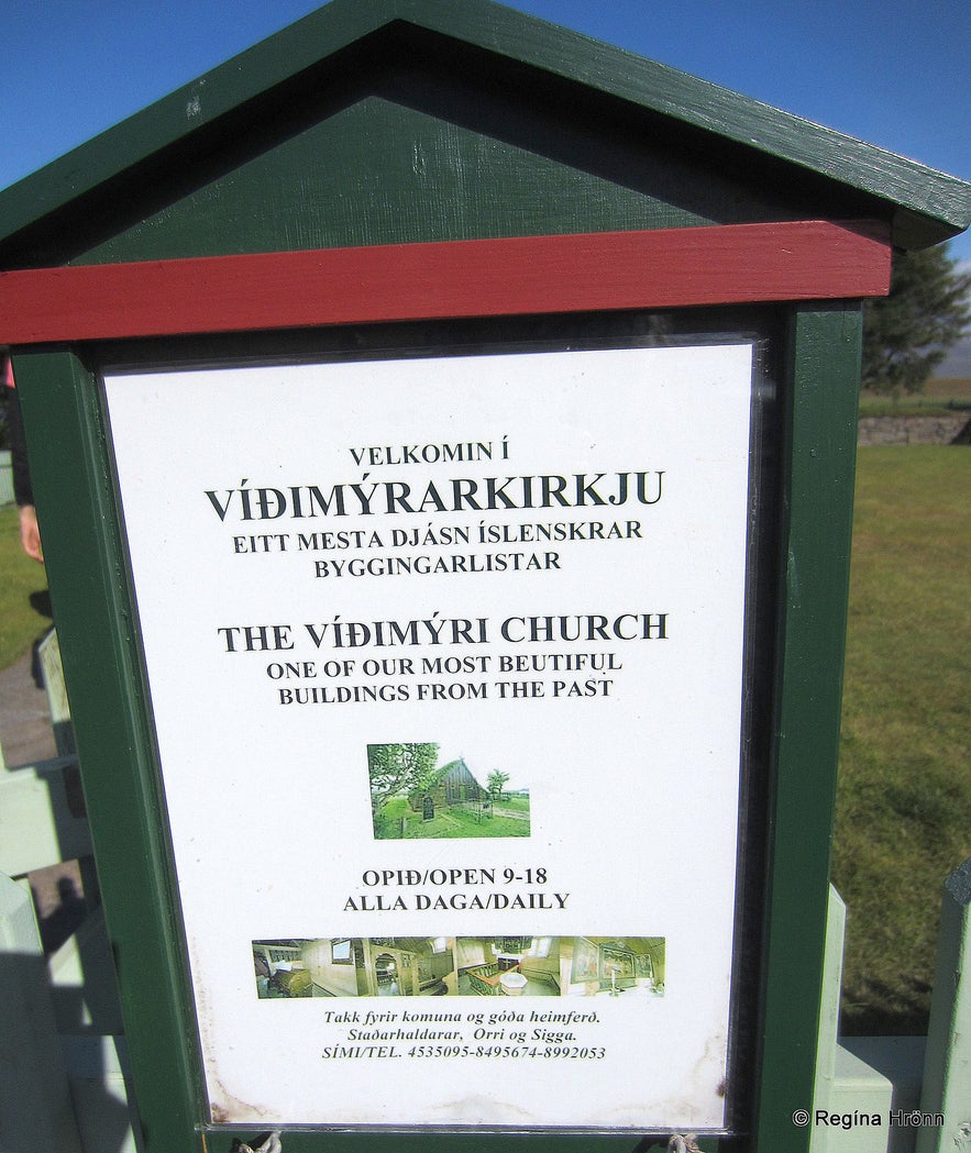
Give the 3D distance separating the white sign panel at <452, 725> and the surface at <233, 84>.
Options: 734 mm | 490 mm | 328 mm
328 mm

Tell me the distance between the surface at <205, 122> and the surface at <825, 183>.
Options: 440 mm | 288 mm
288 mm

camera to the white sign panel at <452, 725> distance pls
Options: 573 mm | 1011 mm | 1786 mm
573 mm

Find the depth of the surface at <233, 84>.
Options: 108 mm | 503 mm | 233 mm
503 mm

What's the distance from my viewpoint to the surface at <98, 635>?
Options: 1041 mm | 564 mm
564 mm

Estimate how far from the lens the surface at <205, 122> is.
Options: 506 mm | 230 mm
506 mm

How far does the camera sit from the surface at <825, 183>?
Options: 267 mm | 951 mm | 1794 mm | 504 mm
504 mm

